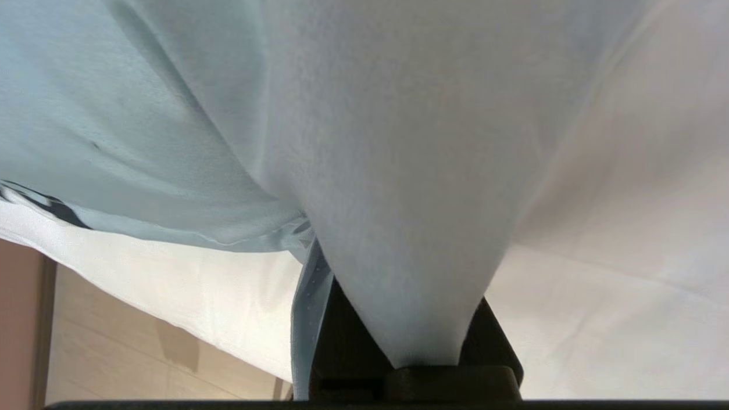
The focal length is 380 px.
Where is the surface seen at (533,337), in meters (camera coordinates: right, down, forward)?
(0.079, 0.062, 0.174)

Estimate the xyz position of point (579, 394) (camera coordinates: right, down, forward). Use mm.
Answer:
(99, 88, 170)

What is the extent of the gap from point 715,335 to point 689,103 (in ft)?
0.312

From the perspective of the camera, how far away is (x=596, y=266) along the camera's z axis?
0.162 metres

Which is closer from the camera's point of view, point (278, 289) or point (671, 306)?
point (671, 306)

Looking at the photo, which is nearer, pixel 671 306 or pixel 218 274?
pixel 671 306

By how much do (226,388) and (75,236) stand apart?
1.111 m

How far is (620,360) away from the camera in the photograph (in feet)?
0.533

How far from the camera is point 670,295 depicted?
15.4 centimetres

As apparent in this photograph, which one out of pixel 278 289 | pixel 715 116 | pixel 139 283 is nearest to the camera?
pixel 715 116

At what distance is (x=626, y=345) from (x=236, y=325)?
214 mm

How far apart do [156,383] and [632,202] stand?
161.9cm

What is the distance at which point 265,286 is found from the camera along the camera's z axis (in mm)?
224

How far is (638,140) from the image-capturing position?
154 millimetres

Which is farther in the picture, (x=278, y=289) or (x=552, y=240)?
(x=278, y=289)

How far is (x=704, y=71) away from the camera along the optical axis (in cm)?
14.4

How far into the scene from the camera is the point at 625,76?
15.2 cm

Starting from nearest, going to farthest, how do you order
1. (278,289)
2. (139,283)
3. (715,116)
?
(715,116), (278,289), (139,283)

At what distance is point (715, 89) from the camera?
144mm

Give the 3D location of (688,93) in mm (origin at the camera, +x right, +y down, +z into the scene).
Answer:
(130, -45, 147)

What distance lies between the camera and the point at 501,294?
177 mm

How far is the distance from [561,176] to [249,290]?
0.602 ft

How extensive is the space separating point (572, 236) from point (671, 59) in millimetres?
80
